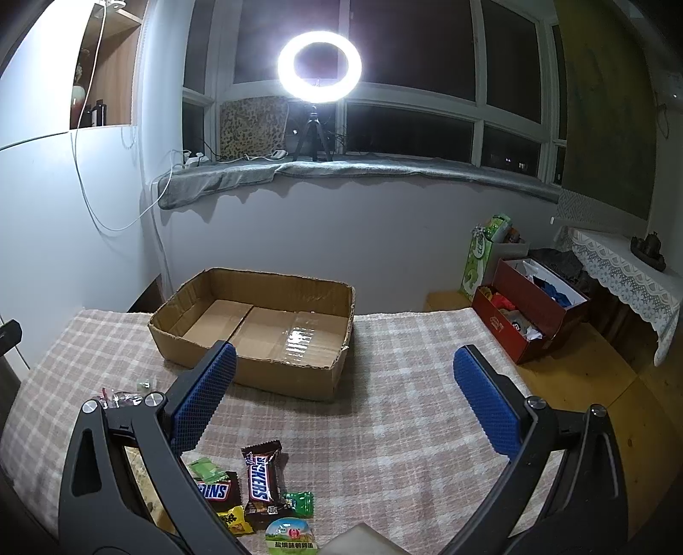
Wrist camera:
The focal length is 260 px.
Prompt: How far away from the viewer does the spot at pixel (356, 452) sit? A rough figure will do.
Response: The depth is 21 cm.

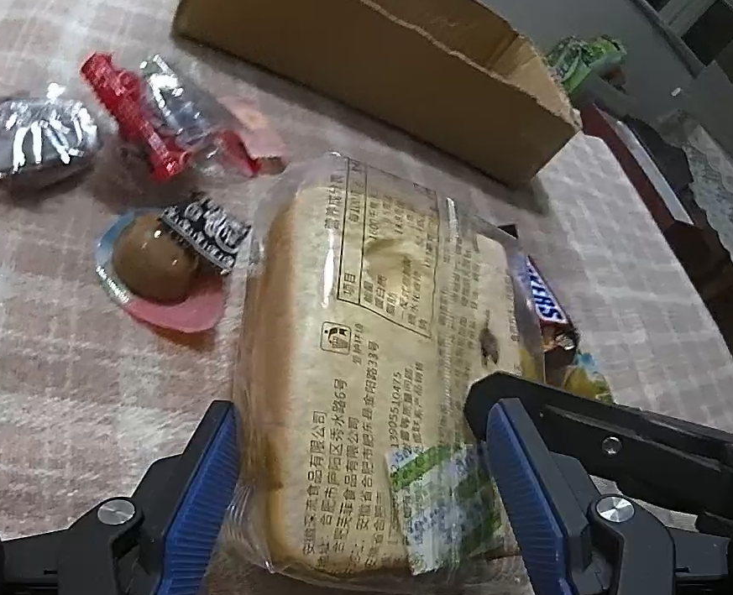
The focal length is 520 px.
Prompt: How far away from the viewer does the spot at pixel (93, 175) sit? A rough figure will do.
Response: The depth is 17 cm.

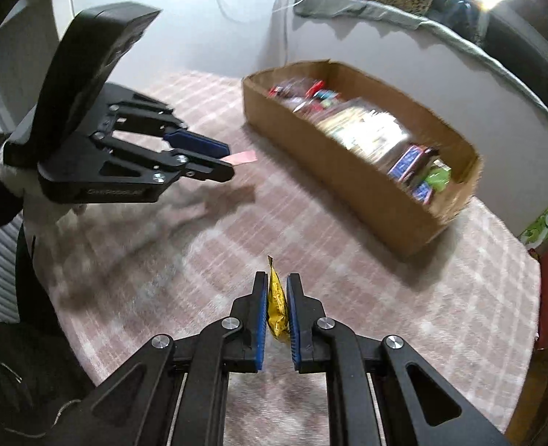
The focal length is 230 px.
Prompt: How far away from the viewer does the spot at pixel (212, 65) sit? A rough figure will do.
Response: The depth is 50 cm.

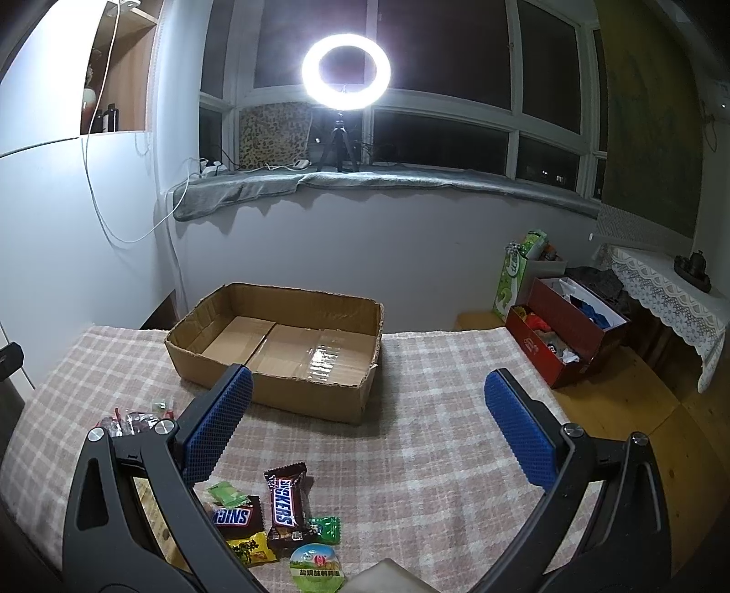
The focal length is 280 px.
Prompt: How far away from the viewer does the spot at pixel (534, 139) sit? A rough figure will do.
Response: The depth is 136 cm.

